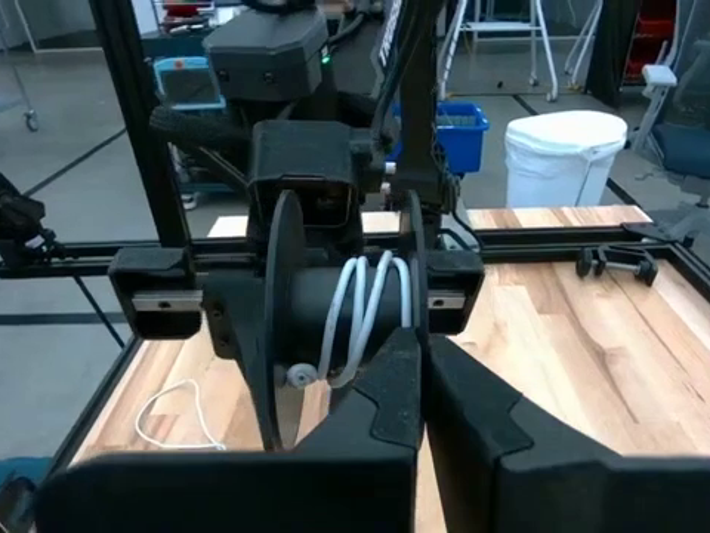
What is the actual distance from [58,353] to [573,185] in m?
1.93

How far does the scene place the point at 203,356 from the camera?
566 millimetres

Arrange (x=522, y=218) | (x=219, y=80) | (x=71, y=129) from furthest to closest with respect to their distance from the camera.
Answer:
(x=71, y=129)
(x=522, y=218)
(x=219, y=80)

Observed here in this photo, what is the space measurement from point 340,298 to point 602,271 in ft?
2.08

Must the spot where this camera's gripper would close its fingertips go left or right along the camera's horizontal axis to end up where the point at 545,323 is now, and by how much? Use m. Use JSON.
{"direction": "right", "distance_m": 0.219}

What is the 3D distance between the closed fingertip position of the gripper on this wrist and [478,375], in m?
0.03

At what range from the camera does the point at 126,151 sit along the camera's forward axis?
11.250 ft

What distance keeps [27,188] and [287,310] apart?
136.32 inches

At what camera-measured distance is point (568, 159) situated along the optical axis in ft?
5.26

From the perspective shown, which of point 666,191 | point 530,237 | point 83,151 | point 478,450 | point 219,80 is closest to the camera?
point 478,450

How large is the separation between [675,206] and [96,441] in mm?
2659

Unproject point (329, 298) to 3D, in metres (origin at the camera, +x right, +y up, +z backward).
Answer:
(-0.006, -0.008, -0.124)

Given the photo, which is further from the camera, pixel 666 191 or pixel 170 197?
pixel 666 191

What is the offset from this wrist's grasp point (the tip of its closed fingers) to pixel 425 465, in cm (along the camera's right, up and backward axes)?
(4.8, -16.0, -31.9)

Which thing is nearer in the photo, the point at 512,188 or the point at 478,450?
the point at 478,450

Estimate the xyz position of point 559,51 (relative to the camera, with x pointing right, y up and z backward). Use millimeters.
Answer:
(2025, 2124, -4623)

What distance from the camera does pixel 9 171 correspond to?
319.0 cm

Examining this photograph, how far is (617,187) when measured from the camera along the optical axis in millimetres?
2574

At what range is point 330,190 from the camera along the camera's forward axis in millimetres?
210

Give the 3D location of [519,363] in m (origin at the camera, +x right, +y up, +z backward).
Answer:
(0.184, -0.108, -0.525)

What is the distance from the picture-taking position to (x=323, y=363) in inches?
4.78

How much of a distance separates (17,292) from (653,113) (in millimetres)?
2779

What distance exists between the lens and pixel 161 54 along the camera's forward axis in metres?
2.19

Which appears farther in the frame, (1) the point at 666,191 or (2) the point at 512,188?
(1) the point at 666,191

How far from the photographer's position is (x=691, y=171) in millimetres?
1715

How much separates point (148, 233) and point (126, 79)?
197.4 cm

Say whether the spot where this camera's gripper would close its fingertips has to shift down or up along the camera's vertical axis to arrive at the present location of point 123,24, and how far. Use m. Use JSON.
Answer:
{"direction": "up", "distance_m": 0.289}
